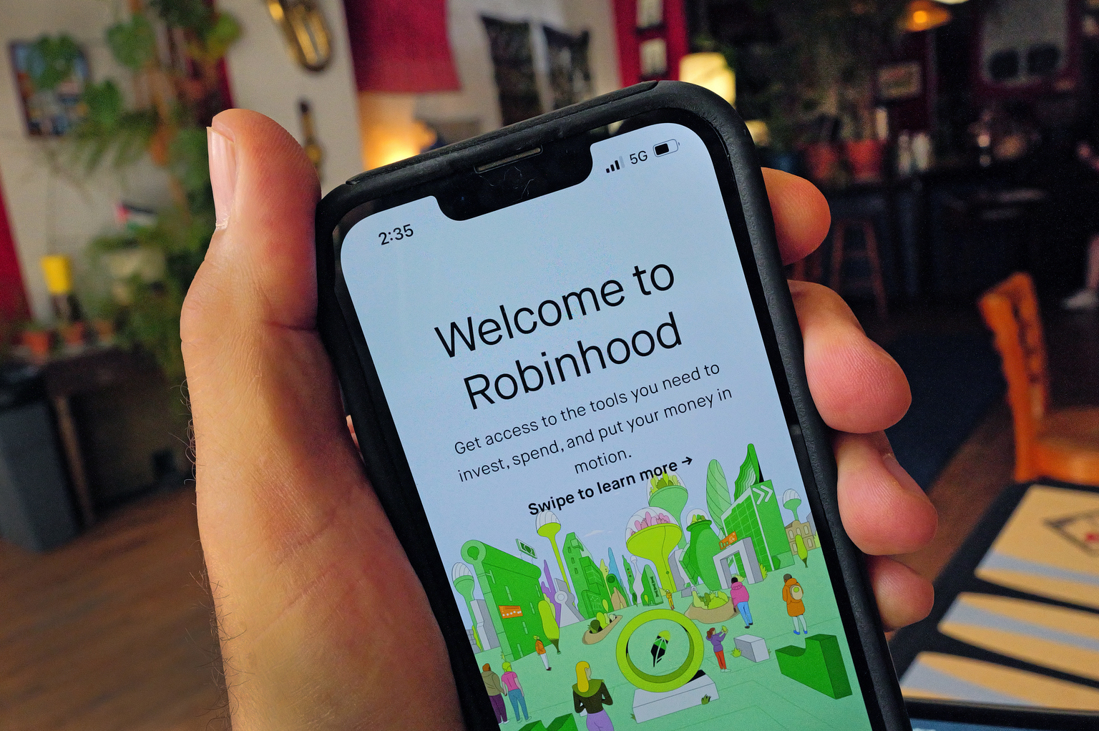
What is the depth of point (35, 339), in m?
3.94
